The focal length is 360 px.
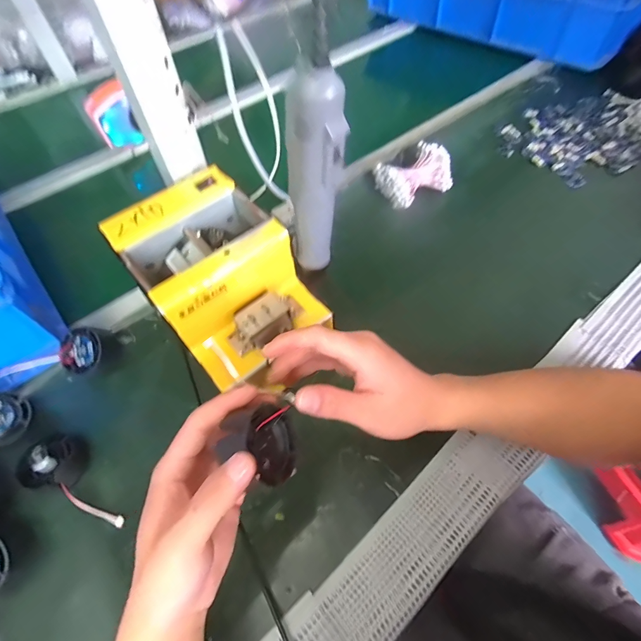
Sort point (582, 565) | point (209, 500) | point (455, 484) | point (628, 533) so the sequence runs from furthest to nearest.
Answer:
1. point (628, 533)
2. point (582, 565)
3. point (455, 484)
4. point (209, 500)

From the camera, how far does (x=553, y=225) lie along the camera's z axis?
0.557 metres

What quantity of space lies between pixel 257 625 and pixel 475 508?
20.9cm

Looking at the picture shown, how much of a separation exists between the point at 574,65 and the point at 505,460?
0.772 meters

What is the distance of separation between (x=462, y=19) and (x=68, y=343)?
981mm

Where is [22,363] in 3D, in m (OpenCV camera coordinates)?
(-0.325, 0.047, 0.392)

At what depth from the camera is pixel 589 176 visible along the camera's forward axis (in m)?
0.549

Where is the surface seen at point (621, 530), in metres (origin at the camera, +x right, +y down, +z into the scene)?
(0.749, 0.522, 0.895)

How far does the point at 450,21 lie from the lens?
800 millimetres

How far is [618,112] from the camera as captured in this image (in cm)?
61.0

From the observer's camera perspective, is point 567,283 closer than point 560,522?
No

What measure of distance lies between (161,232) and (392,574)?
35.5 centimetres

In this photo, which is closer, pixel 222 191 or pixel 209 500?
pixel 209 500

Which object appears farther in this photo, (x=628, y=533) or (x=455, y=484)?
(x=628, y=533)

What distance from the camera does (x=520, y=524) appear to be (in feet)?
1.477

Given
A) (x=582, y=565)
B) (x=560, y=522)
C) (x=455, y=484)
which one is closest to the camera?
(x=455, y=484)

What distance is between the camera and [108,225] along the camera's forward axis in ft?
1.034

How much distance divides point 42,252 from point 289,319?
774 mm

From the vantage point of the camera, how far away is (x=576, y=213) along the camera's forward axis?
0.545m

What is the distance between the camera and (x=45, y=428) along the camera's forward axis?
36.7 cm

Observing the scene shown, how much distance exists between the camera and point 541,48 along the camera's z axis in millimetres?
708

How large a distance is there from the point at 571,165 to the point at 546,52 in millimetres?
326

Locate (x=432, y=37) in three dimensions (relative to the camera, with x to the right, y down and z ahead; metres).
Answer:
(0.272, -0.687, 0.875)
